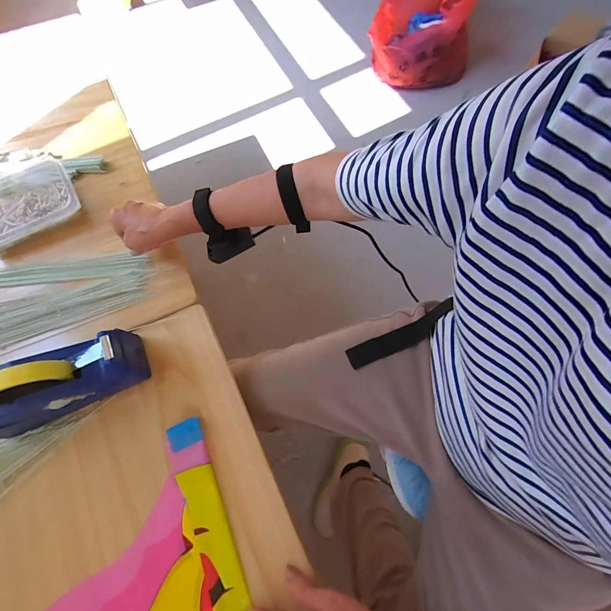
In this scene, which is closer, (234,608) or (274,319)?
(234,608)

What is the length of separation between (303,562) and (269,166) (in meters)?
1.25

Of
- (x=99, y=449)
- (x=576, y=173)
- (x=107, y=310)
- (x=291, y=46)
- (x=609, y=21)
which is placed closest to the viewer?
(x=576, y=173)

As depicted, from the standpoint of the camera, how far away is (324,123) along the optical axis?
4.219 feet

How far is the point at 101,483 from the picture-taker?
0.41 m

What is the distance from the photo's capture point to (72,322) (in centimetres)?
45.4

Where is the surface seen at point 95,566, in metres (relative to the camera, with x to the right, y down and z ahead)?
(-0.263, 0.323, 0.381)

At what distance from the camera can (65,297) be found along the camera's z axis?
464 mm

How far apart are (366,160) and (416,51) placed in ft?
3.93

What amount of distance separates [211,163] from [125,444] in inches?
42.60

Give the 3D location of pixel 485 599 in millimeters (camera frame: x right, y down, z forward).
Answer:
(220, 363, 416)

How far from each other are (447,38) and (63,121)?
1.32 m

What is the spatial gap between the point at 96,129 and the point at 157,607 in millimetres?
760

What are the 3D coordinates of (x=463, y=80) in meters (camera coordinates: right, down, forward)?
(0.666, -0.965, 1.340)

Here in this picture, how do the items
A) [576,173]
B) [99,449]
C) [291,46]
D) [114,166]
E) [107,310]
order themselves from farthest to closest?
1. [291,46]
2. [114,166]
3. [107,310]
4. [99,449]
5. [576,173]

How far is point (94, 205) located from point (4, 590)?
549 millimetres

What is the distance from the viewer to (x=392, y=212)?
0.29 meters

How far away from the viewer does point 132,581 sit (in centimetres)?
38.2

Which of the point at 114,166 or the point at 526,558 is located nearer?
the point at 526,558

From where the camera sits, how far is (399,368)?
0.46 meters

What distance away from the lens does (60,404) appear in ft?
1.23

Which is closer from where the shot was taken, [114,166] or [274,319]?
[114,166]

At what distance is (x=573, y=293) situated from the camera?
203mm
